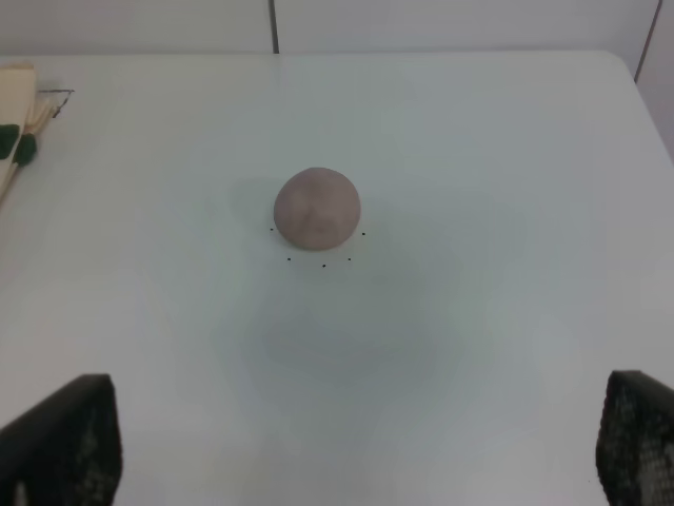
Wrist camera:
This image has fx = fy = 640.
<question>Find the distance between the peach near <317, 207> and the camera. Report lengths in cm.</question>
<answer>47.1</answer>
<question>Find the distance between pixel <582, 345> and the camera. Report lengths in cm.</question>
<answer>44.4</answer>
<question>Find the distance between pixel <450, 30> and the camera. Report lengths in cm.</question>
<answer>70.4</answer>
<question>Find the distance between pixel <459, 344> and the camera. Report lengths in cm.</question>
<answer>44.4</answer>
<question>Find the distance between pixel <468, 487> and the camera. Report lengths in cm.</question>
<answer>37.5</answer>
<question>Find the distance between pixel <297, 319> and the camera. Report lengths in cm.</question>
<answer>45.8</answer>
